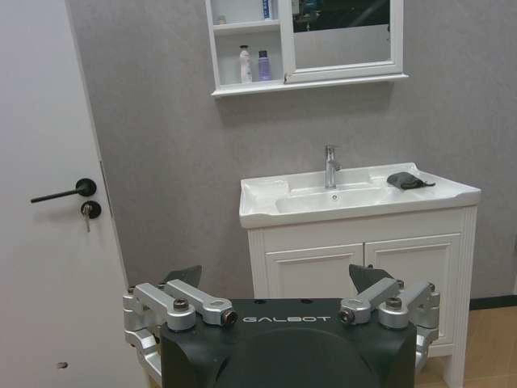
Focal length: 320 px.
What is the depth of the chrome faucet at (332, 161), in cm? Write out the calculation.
Physical size ≈ 18.1 cm
Opposite edges: (332, 188), (333, 146)
Size in pixels = √((333 - 332)² + (188 - 146)²) = 42 px
Depth = focal length × physical size / size in pixels = 320 × 18.1 / 42 = 137.9 cm
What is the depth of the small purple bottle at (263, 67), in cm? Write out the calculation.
Physical size ≈ 11.5 cm
Opposite edges: (261, 50), (265, 80)
Size in pixels = √((265 - 261)² + (80 - 50)²) = 30 px
Depth = focal length × physical size / size in pixels = 320 × 11.5 / 30 = 122.7 cm
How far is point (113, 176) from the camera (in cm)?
134.7
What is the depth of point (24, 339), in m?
0.91
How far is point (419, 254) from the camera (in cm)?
103.4
